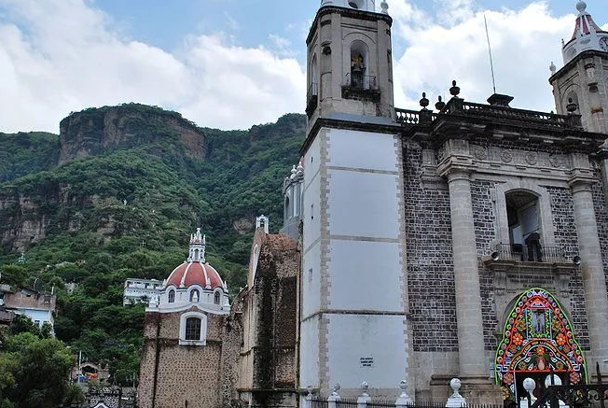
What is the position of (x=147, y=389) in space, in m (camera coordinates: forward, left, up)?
(30.74, 7.89, -9.38)

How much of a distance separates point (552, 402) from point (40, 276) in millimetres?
71338

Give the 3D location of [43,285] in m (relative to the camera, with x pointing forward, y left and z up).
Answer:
(66.70, 28.51, -8.87)

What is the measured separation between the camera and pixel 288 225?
3230 cm

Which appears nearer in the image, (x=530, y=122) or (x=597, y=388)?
(x=597, y=388)

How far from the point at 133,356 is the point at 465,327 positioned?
40.5 metres

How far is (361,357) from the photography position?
1517 centimetres

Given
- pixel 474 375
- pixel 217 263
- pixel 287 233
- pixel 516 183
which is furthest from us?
pixel 217 263

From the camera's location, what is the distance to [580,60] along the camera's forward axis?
65.9 ft

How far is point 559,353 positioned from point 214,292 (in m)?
21.3

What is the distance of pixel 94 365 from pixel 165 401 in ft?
76.1

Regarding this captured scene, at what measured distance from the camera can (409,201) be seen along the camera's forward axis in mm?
16989

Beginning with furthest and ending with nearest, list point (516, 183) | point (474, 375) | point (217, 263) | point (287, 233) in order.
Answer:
point (217, 263) → point (287, 233) → point (516, 183) → point (474, 375)

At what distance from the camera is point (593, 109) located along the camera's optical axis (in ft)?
64.1

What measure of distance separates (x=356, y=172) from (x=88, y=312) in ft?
164

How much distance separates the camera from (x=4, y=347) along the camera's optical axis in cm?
3847

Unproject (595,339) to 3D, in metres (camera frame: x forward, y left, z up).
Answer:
(16.31, -7.98, -3.70)

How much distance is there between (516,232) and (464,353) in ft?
18.3

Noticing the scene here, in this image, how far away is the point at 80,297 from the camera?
62244 millimetres

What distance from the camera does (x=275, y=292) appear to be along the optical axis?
896 inches

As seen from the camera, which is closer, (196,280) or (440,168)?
(440,168)

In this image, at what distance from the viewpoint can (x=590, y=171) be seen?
17.8 metres
